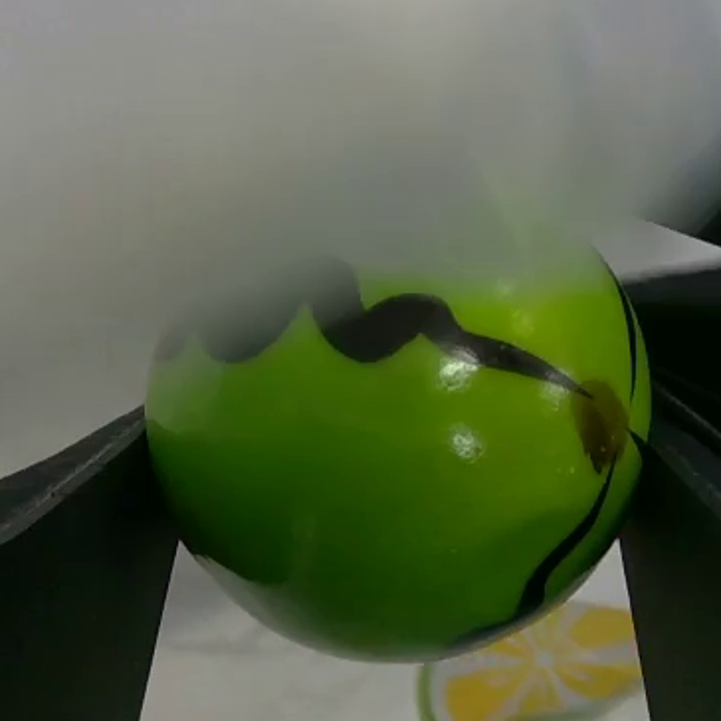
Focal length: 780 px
If the camera moved only as far as the yellow fruit at pixel (569,664) is away, would it still fall short of the green ball? Answer: no
If the green ball were moved to exactly where the yellow fruit at pixel (569,664) is, would it look bigger in the photo? Answer: no
Copying the photo's arrangement of the green ball and the yellow fruit at pixel (569,664) onto a shelf, which side would the green ball occupy, left or right? Answer: left
Split the photo with one vertical cut so the yellow fruit at pixel (569,664) and the green ball land in different parts: is the green ball in the right or left part? Answer: left
